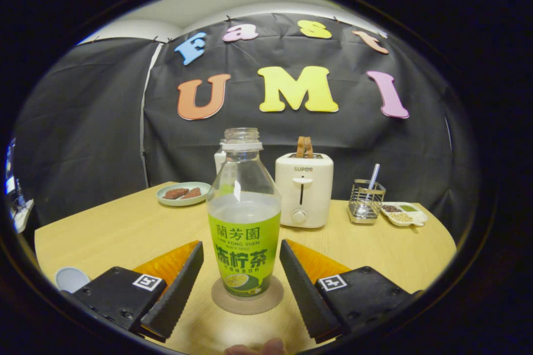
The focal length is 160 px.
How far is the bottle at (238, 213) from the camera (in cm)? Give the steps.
True size ≈ 5.6 cm
Opposite edges: (209, 216), (280, 210)
Size in the image = √((280 - 209)² + (216 - 210)²) = 71 px
Depth = focal length × true size / size in the image = 160 × 5.6 / 71 = 12.6 cm
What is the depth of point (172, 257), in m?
0.104
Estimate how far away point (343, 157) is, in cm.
50.3
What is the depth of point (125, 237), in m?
0.273
